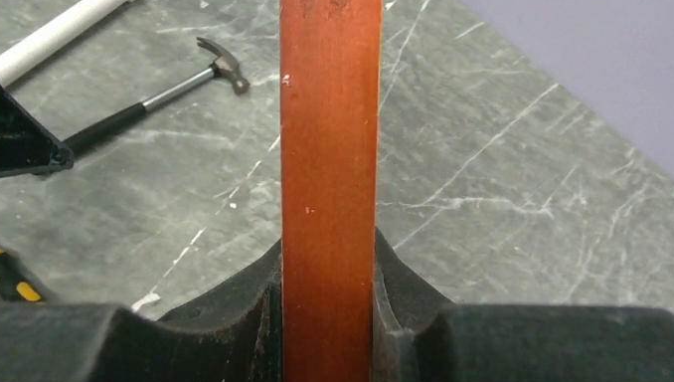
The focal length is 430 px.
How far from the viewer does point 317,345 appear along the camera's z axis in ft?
0.307

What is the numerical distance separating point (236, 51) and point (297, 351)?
19.72 inches

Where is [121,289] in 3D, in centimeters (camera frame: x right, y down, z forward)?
(-22.0, 10.1, 44.9)

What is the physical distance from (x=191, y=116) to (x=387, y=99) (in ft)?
0.811

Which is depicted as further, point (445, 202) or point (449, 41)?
point (449, 41)

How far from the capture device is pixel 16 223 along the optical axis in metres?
0.439

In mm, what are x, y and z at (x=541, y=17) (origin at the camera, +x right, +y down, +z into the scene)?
(287, -244, 586)

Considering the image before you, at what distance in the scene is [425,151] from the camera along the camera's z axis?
56.6 centimetres

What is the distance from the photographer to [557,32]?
591 mm

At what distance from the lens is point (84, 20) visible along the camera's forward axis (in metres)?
0.478

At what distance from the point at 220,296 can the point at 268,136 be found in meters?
0.443

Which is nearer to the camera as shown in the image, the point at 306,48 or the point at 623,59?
the point at 306,48

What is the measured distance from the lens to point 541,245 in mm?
581

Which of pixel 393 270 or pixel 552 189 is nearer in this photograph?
pixel 393 270

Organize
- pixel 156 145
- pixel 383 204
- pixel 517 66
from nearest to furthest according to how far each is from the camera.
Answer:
pixel 156 145 → pixel 383 204 → pixel 517 66

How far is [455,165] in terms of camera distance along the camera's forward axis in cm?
57.4

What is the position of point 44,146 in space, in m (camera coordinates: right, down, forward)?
(-0.194, -0.029, 0.289)

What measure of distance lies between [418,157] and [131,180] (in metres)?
0.342

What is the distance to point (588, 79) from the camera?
2.036 ft

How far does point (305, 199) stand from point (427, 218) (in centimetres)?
47.5

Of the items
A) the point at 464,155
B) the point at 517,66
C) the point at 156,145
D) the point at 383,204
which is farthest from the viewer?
the point at 517,66

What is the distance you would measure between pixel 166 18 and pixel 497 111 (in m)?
0.457

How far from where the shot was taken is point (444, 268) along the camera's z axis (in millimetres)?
538
